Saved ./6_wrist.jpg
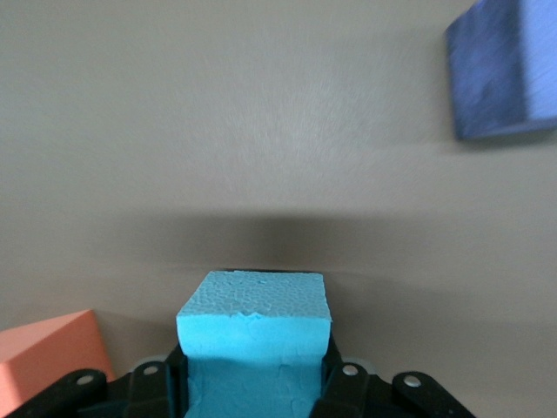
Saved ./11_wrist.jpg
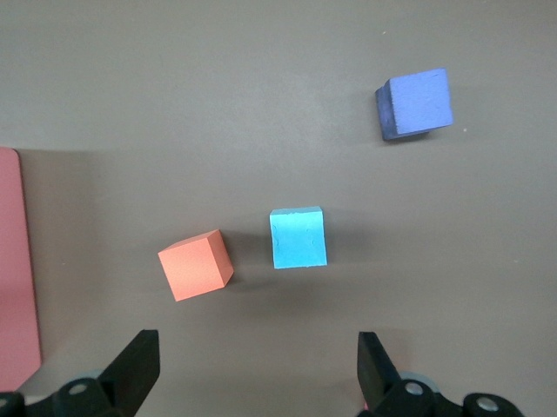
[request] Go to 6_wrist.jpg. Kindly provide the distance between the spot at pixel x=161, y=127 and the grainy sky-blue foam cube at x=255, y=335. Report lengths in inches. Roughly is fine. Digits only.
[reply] 5
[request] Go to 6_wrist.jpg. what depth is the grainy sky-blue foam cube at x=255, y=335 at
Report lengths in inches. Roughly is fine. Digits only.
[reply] 5
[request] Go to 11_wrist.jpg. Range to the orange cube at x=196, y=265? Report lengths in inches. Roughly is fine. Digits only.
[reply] 15
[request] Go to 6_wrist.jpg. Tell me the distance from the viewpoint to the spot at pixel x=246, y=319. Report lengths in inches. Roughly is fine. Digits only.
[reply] 5
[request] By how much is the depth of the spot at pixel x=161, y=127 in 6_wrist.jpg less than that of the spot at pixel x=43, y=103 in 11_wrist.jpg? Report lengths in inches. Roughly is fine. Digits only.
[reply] 9
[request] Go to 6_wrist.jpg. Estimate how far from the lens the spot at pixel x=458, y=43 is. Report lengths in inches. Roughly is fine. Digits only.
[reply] 7
